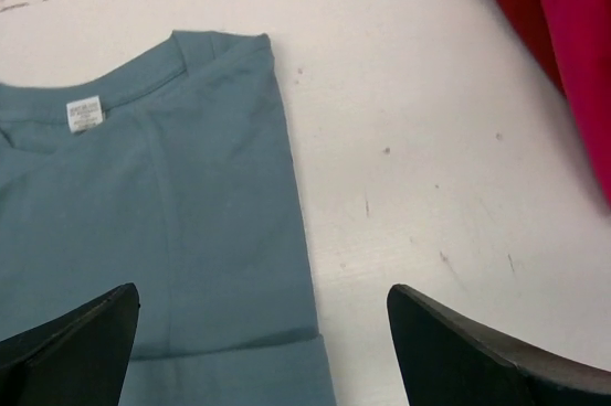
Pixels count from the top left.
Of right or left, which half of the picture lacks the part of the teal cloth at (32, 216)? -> right
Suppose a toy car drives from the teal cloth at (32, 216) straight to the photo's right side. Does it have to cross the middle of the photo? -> yes
